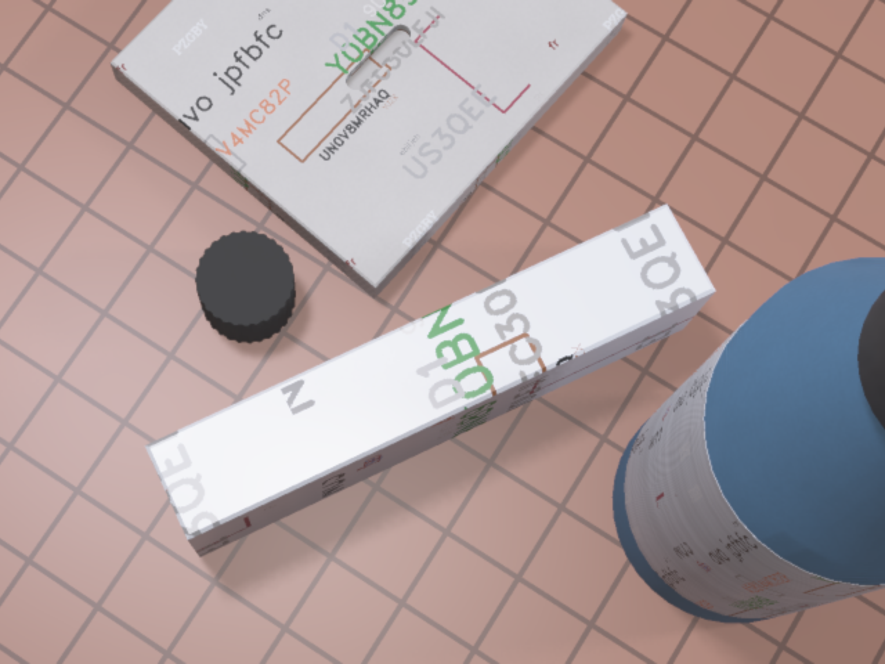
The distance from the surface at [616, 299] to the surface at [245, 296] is 3.1 inches.
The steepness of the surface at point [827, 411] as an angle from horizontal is 67°.
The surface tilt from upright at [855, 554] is 23°.
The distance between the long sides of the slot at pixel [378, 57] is 0.2 inches.
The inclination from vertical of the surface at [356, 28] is 90°.
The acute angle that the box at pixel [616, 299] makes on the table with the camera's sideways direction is 27°.
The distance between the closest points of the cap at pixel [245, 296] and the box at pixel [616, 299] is 0.7 inches.
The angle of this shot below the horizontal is 75°.
